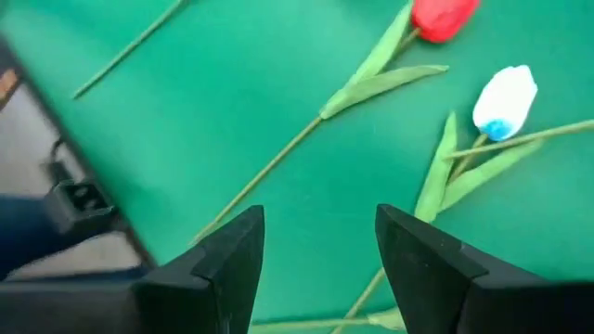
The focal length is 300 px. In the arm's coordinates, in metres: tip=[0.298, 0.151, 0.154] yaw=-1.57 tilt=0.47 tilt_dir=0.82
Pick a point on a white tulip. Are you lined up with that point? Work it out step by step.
White tulip: pixel (503, 100)
Going straight down, the gripper lands at: (372, 179)
Error right in the picture ≈ 0.091 m
Error up in the picture ≈ 0.059 m
Picture right, in the arm's axes = (cos(yaw), sin(yaw)) = (cos(-1.57), sin(-1.57)) = (0.001, -1.000)
Picture up, in the arm's axes = (-sin(yaw), cos(yaw)) = (1.000, 0.001)
Move = error right × picture right + error up × picture up = 0.091 × (0.001, -1.000) + 0.059 × (1.000, 0.001) = (0.059, -0.091) m
Target = tip + move = (0.298, 0.151) + (0.059, -0.091) = (0.357, 0.060) m
Length of the move = √(0.059² + (-0.091)²) = 0.108 m
Lined up (within 0.02 m)? 0.108 ≥ 0.02, so no
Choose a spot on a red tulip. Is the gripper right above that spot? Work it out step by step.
Red tulip: pixel (444, 17)
Going straight down, the gripper lands at: (372, 179)
Error right in the picture ≈ 0.052 m
Error up in the picture ≈ 0.122 m
Picture right, in the arm's axes = (cos(yaw), sin(yaw)) = (cos(-1.57), sin(-1.57)) = (0.001, -1.000)
Picture up, in the arm's axes = (-sin(yaw), cos(yaw)) = (1.000, 0.001)
Move = error right × picture right + error up × picture up = 0.052 × (0.001, -1.000) + 0.122 × (1.000, 0.001) = (0.122, -0.052) m
Target = tip + move = (0.298, 0.151) + (0.122, -0.052) = (0.420, 0.099) m
Length of the move = √(0.122² + (-0.052)²) = 0.133 m
Lined up (within 0.02 m)? 0.133 ≥ 0.02, so no
